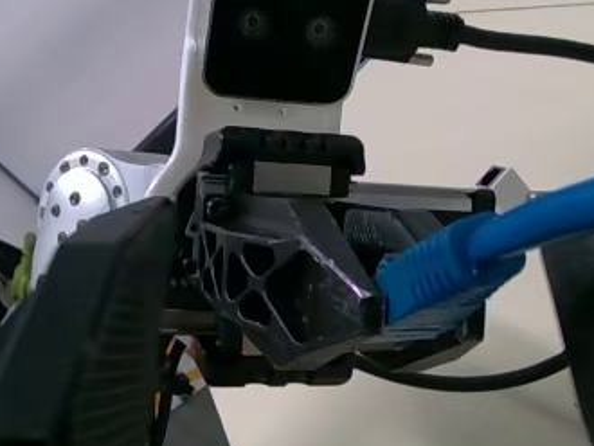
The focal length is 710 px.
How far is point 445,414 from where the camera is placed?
0.31m

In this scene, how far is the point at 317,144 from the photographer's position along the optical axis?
161 mm

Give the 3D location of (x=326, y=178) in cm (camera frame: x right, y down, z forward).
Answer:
(0.7, -1.0, 16.1)

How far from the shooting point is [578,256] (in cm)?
8.4

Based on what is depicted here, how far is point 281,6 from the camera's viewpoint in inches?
6.63

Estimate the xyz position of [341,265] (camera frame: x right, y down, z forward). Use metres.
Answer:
(0.006, 0.005, 0.097)

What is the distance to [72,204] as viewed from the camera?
25.1 centimetres

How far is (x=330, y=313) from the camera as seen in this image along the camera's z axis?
0.320 ft

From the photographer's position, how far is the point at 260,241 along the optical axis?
119 millimetres

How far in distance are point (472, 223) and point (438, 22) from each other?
5.28 inches

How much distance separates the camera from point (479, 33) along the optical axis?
0.679ft

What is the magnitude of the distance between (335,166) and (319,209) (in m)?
0.04

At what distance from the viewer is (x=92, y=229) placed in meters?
0.09

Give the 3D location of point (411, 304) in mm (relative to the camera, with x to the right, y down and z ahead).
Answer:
(14, 10, 88)
